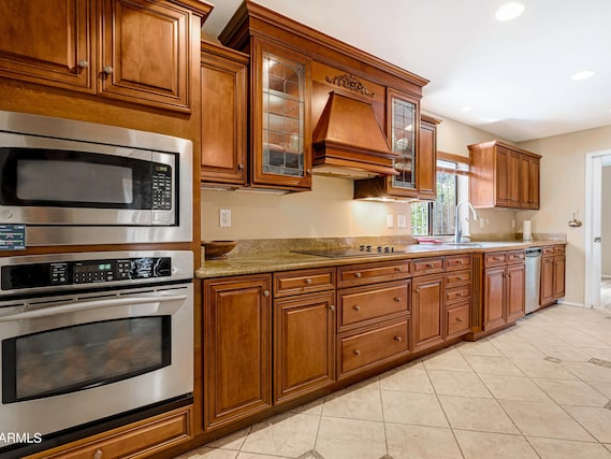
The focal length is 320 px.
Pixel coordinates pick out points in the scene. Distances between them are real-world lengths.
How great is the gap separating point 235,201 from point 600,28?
116 inches

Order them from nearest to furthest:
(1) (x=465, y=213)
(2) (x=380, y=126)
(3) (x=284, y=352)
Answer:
(3) (x=284, y=352) → (2) (x=380, y=126) → (1) (x=465, y=213)

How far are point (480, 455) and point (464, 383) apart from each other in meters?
0.79

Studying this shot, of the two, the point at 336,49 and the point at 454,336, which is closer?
the point at 336,49

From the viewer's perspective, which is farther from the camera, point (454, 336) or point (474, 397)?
point (454, 336)

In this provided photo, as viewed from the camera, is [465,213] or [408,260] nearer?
[408,260]

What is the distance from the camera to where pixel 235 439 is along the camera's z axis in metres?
1.78

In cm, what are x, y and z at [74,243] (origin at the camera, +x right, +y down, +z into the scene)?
(-95, 6, 131)

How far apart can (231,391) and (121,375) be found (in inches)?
22.2

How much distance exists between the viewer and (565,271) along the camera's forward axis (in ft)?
15.6

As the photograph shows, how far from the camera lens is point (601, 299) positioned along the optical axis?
5.02m

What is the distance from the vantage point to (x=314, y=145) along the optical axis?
2.35m

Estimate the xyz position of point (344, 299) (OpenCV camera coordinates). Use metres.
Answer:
(0.27, 0.48, 2.16)

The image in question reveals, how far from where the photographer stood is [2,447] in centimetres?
120

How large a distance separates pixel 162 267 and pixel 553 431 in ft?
7.67

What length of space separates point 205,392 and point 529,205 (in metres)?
5.28

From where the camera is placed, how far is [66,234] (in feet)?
4.25

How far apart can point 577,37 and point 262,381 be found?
3.32 m

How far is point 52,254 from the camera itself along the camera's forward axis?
1.27 m

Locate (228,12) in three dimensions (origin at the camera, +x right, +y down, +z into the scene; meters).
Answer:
(-0.52, -1.45, 2.12)

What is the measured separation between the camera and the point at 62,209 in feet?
4.24

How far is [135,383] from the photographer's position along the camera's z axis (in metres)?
1.45

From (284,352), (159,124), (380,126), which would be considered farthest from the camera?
(380,126)
